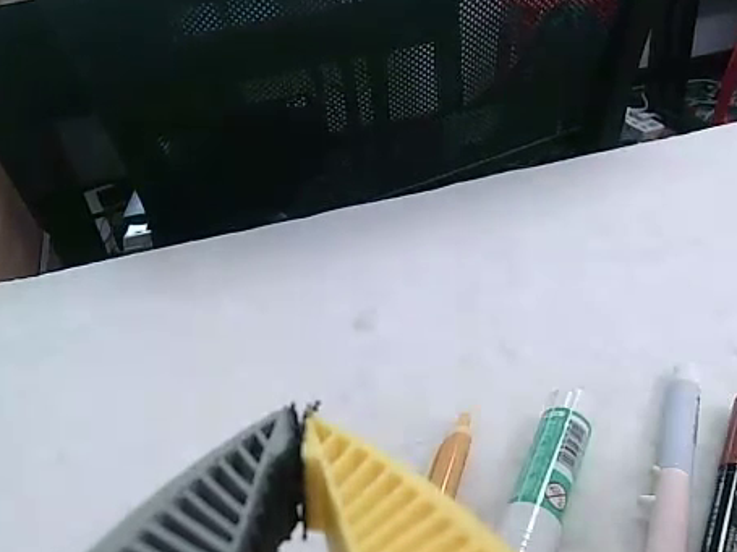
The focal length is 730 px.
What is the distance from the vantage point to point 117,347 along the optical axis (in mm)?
372

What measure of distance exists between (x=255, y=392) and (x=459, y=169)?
349mm

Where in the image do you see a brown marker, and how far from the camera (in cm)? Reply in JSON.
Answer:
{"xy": [726, 515], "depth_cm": 23.9}

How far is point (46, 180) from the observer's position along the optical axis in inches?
52.45

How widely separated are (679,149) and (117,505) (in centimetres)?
38.5

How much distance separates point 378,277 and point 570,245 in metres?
0.104

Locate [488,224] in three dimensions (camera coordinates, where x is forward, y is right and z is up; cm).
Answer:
(42.5, 6.9, 3.0)

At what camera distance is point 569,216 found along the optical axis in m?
0.420

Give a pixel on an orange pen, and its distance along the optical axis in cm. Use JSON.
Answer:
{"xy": [449, 454], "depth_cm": 27.7}

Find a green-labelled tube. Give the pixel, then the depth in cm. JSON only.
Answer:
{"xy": [548, 470], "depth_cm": 25.4}

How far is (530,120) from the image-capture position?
60.1 cm

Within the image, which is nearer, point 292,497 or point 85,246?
point 292,497

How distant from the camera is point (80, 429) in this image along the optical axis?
1.066ft

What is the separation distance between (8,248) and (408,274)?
93.2 centimetres

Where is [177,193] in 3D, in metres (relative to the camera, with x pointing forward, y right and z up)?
(0.601, -0.157, 0.068)

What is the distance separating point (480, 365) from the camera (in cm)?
32.6

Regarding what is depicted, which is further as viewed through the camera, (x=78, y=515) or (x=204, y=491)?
(x=78, y=515)

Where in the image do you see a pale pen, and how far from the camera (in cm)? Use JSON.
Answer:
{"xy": [668, 476], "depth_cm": 25.8}

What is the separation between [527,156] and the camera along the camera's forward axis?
636 millimetres

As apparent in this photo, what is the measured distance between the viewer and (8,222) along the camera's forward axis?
3.821 feet

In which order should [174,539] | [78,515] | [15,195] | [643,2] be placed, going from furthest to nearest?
[15,195]
[643,2]
[78,515]
[174,539]
